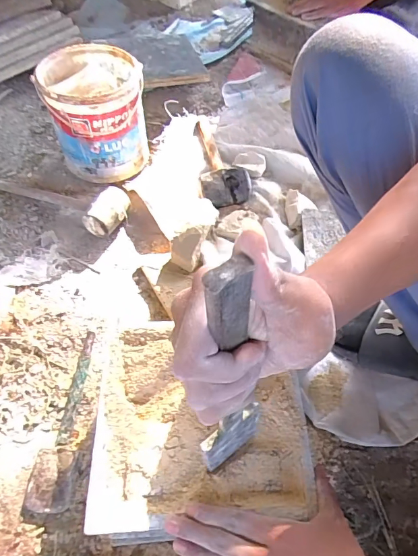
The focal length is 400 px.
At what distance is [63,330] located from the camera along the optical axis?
0.65 m

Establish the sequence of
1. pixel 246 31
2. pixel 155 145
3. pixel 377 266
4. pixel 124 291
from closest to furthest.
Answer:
pixel 377 266
pixel 124 291
pixel 155 145
pixel 246 31

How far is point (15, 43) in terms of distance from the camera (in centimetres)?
96.6

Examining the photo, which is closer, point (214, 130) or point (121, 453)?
point (121, 453)

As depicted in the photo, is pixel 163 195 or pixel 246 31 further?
pixel 246 31

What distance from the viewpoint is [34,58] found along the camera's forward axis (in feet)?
3.19

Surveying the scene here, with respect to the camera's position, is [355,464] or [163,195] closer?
[355,464]

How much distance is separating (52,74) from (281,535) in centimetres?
83.1

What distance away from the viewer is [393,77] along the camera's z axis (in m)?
0.34

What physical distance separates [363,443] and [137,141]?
0.68m

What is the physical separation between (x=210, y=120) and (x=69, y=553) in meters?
0.87

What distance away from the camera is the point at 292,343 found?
0.667 ft

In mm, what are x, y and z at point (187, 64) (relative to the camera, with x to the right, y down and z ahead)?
(-52, -517, 984)

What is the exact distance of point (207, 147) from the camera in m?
0.87

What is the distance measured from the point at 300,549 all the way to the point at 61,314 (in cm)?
49.8

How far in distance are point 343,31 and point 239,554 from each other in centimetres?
47.6

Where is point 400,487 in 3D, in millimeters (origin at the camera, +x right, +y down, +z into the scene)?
(254, 278, 510)

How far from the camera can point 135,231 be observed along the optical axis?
0.77 m

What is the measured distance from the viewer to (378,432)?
1.760ft

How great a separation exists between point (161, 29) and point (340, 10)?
19.18 inches

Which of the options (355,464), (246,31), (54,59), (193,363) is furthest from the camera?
(246,31)

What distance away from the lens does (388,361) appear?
0.57 metres

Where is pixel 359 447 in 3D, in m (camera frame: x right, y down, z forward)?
(0.210, 0.237, 0.540)
